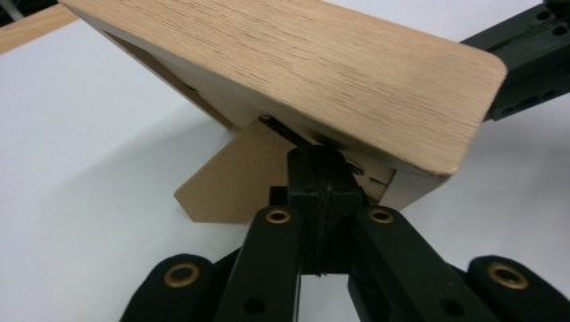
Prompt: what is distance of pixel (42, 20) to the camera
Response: 32.6 centimetres.

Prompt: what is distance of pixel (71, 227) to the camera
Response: 16.8 centimetres.

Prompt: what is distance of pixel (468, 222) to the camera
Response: 16.1 centimetres.

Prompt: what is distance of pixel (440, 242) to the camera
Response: 15.6 centimetres.

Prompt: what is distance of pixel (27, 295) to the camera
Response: 14.9 centimetres.

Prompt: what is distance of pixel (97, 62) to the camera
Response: 25.0 centimetres.

